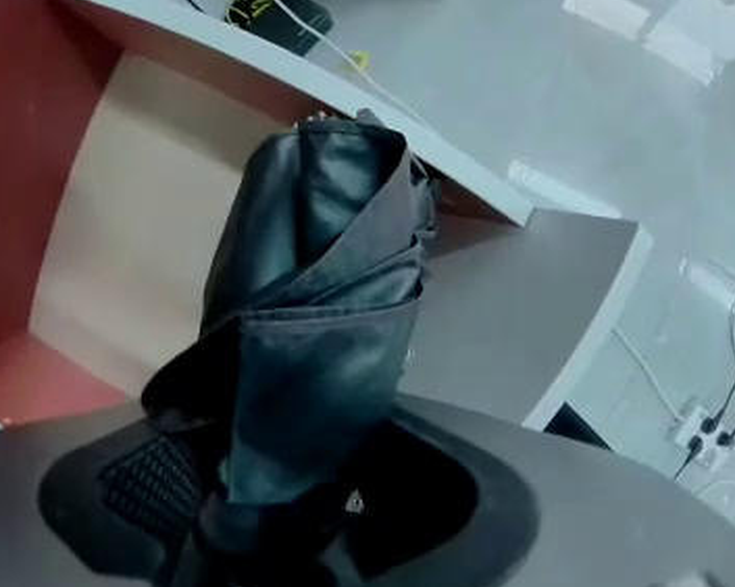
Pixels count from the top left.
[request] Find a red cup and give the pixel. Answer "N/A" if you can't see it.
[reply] N/A
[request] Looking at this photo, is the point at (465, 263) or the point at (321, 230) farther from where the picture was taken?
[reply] I'd go with the point at (465, 263).
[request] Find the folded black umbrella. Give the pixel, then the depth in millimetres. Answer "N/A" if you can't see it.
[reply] (313, 277), 74 millimetres
